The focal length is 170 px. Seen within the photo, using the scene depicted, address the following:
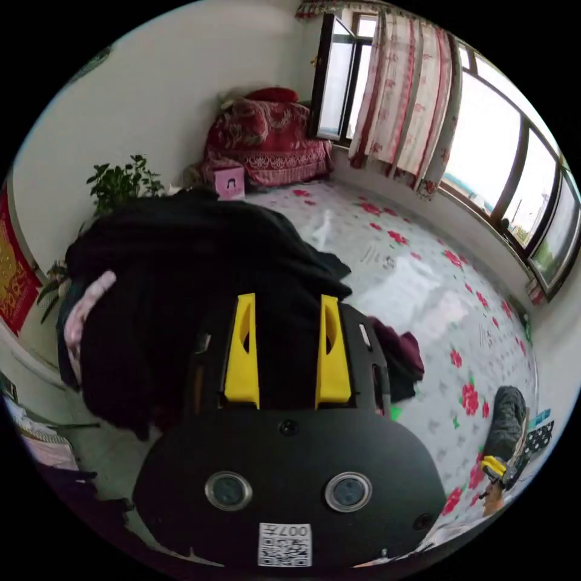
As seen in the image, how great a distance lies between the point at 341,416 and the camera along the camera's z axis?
4.8cm

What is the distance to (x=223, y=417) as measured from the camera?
0.149 ft

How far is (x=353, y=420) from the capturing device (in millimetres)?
46

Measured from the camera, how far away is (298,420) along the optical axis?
0.05 metres

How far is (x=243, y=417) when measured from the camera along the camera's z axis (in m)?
0.05

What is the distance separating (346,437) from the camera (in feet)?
0.14

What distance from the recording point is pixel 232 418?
46mm
